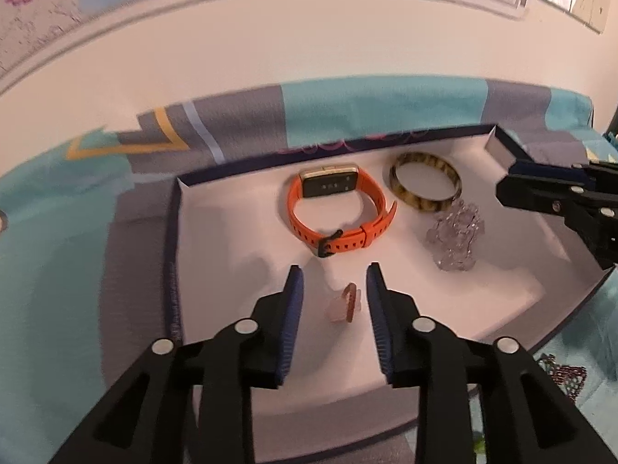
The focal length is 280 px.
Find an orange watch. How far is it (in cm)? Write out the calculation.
Pixel: (331, 179)
Opposite edges: (300, 172), (371, 243)
Apparent size = sqrt((371 - 300)**2 + (243 - 172)**2) = 100 px
Actual size ~ 6.7 cm
Depth = focal length * actual size / apparent size = 280 * 6.7 / 100 = 18.8 cm
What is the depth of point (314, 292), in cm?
15.9
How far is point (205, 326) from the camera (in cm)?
13.8
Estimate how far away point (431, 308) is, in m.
0.15
